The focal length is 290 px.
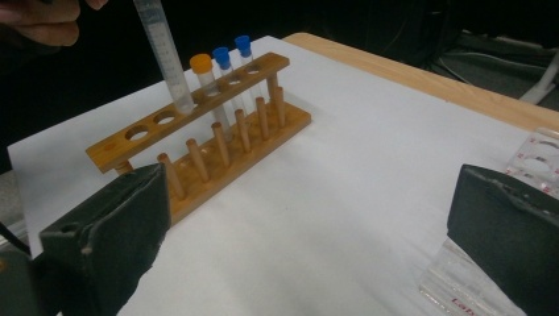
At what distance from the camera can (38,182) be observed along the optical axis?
36.0 cm

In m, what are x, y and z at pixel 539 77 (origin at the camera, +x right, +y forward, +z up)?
(1.345, 1.470, 0.416)

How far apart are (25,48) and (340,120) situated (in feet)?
1.11

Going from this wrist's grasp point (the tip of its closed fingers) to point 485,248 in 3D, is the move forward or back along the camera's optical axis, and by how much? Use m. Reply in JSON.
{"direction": "back", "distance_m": 0.040}

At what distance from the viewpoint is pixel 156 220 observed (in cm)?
7.8

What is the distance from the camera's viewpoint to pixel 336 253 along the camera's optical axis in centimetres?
25.5

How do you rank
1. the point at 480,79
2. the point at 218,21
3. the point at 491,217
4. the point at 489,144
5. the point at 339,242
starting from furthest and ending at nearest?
the point at 480,79, the point at 218,21, the point at 489,144, the point at 339,242, the point at 491,217

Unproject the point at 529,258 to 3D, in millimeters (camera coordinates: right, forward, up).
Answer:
(54, 61, -22)

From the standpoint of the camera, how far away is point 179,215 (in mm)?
292

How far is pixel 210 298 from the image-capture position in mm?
237

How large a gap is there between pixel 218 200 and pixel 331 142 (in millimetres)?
155

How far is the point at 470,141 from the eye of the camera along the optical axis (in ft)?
1.11

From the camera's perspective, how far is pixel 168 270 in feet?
0.85

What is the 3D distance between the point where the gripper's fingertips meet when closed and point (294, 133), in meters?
0.27

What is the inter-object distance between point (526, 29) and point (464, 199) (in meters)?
2.24

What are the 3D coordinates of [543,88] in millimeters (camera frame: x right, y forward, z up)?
(1232, 1326, 320)

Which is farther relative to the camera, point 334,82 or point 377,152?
point 334,82

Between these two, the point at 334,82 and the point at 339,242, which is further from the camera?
the point at 334,82

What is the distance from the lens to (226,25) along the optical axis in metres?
1.26

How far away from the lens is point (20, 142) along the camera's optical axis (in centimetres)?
42.7

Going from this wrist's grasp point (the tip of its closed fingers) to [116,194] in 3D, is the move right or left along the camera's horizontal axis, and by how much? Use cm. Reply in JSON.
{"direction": "left", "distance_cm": 4.7}

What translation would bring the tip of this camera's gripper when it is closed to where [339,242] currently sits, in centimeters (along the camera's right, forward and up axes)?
(4.6, 14.9, -7.2)

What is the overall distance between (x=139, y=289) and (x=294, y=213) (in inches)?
6.10

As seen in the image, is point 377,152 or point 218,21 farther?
point 218,21

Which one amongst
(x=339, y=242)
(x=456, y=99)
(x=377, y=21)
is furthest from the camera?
(x=377, y=21)

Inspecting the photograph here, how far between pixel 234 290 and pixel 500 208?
21.8 cm
